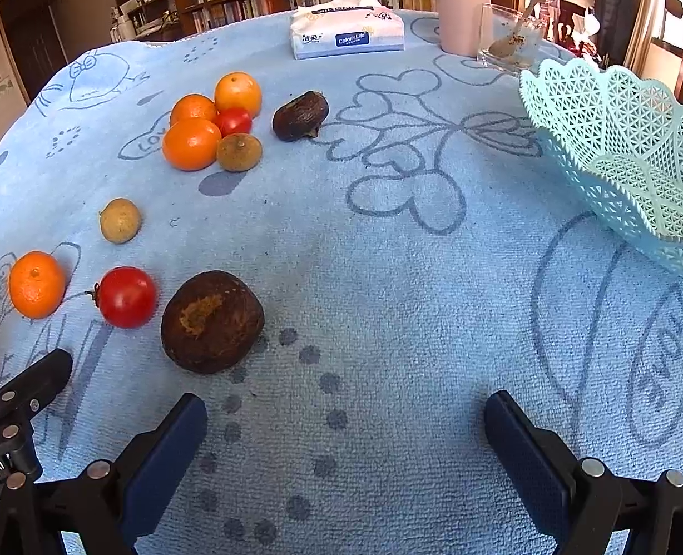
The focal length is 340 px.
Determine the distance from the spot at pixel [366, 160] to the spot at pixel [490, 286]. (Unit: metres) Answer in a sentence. The 3D distance between the spot at pixel [366, 160] and the spot at pixel [490, 286] comes to 0.104 metres.
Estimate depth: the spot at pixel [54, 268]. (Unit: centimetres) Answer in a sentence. From the viewpoint of this photo, the spot at pixel [54, 268] is 14.4 centimetres away.
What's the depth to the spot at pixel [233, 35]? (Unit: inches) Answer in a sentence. The estimated depth of the spot at pixel [233, 35] from the camera is 16.1 inches.
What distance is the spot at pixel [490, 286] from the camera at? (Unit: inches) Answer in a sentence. The camera is separated from the spot at pixel [490, 286] by 5.3 inches.
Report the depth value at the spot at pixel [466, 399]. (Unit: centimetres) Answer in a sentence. Measured from the camera, the spot at pixel [466, 399] is 10.6 centimetres away.
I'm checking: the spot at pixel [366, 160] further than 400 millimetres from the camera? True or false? False
